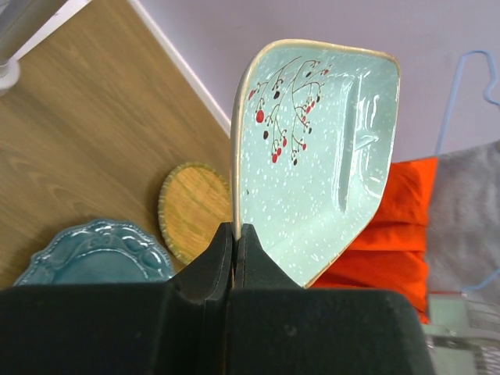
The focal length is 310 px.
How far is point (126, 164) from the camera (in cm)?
43.9
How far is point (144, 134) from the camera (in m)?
0.47
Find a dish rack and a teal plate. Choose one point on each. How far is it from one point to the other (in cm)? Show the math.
Dish rack: pixel (462, 332), depth ≈ 31.2 cm
Teal plate: pixel (99, 251), depth ≈ 37.6 cm
Difference in the image plane ≈ 41.3 cm
Depth difference = 37.6 - 31.2 = 6.4 cm
Distance = sqrt(difference in the image plane^2 + depth difference^2) = sqrt(41.3^2 + 6.4^2) = 41.8 cm
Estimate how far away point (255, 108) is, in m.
0.15
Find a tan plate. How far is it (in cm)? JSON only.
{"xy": [193, 205], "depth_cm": 51.9}
